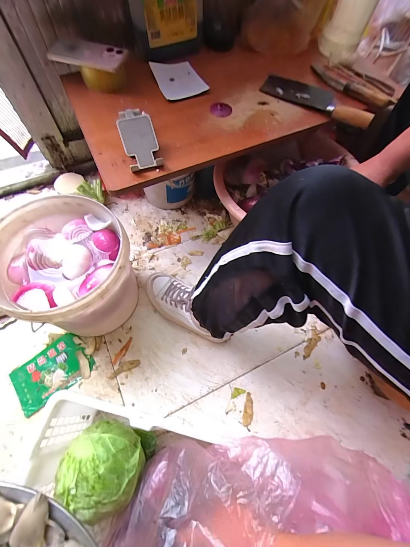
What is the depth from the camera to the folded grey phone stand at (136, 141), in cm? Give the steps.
Opposite edges: (129, 109), (148, 169)
Physical span across the line of sight: about 12.4 cm
Span in pixels = sqrt((148 - 129)^2 + (169 - 109)^2) = 63 px
Focal length: about 240 px
Distance = focal length * physical span / span in pixels = 240 * 12.4 / 63 = 47.2 cm
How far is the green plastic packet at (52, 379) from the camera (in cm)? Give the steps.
Opposite edges: (17, 396), (95, 342)
Physical span across the line of sight: about 21.9 cm
Span in pixels = sqrt((95 - 17)^2 + (396 - 342)^2) = 95 px
Distance = focal length * physical span / span in pixels = 240 * 21.9 / 95 = 55.3 cm
